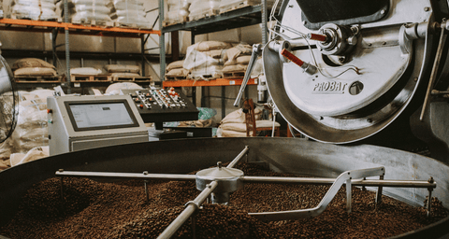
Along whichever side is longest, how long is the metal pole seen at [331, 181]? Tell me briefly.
0.87 m end to end.
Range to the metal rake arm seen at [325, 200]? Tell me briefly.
2.17 m or so.
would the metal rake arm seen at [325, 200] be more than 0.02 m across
Yes.
